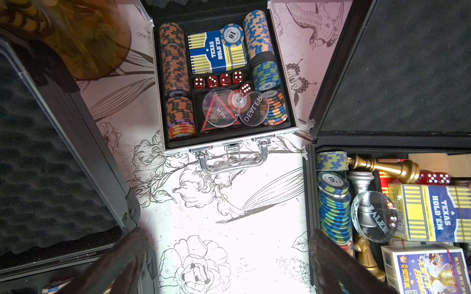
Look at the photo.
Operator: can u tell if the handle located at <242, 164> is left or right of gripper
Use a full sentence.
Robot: Measured against the claw, the handle located at <242, 164> lies right.
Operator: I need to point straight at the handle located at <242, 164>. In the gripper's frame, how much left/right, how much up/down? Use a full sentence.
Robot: The in-plane displacement from the gripper axis to the handle located at <242, 164> amounts to 0.9 inches right and 2.1 inches down.
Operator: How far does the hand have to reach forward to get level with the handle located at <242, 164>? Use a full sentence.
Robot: Counting only the direction the gripper points, the handle located at <242, 164> is ahead of the jaw tips by 6.0 inches.
